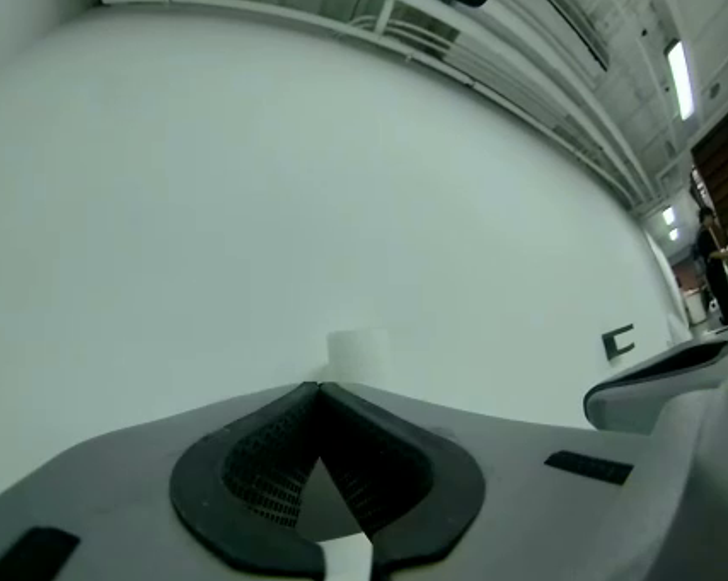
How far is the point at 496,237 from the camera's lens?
629 millimetres

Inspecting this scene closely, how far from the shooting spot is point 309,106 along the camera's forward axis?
1.725ft

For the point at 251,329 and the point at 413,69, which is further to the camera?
the point at 413,69

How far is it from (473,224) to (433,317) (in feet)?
0.981

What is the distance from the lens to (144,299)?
0.797 feet

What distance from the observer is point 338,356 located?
0.298 m

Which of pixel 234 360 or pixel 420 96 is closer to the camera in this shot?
pixel 234 360

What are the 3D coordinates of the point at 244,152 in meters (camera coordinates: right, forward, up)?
(-0.209, 0.388, 0.250)

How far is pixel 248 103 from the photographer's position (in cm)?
44.4

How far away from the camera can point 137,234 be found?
0.850ft

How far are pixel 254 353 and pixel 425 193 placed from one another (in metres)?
0.489

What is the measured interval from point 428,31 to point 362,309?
1413mm

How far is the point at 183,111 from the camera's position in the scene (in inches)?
14.15

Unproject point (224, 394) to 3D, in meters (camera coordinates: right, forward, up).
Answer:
(-0.152, 0.256, -0.123)

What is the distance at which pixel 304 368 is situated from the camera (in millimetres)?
311

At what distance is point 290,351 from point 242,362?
6.0cm

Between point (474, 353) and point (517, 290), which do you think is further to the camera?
point (517, 290)
